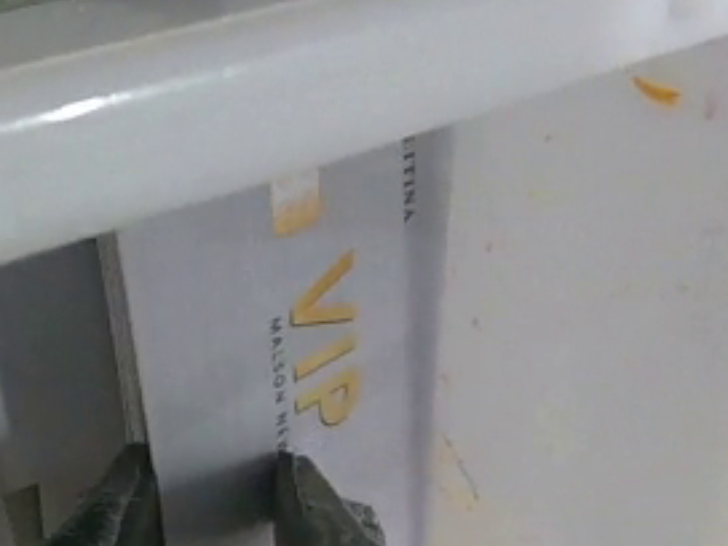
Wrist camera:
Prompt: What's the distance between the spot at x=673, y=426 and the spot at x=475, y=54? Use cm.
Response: About 7.6 cm apart.

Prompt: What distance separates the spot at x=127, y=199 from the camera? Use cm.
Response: Approximately 6.9 cm.

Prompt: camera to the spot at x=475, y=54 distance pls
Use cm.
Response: Its depth is about 8.1 cm.

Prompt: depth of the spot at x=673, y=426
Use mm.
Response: Maybe 140 mm.

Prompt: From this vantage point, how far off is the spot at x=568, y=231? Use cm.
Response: It's 14.4 cm away.

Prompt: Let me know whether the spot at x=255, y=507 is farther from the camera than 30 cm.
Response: nope

